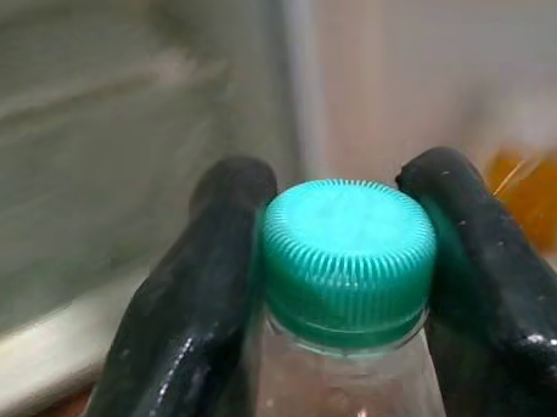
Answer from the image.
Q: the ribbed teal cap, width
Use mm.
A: 26 millimeters
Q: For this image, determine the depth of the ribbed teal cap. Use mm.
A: 76 millimeters
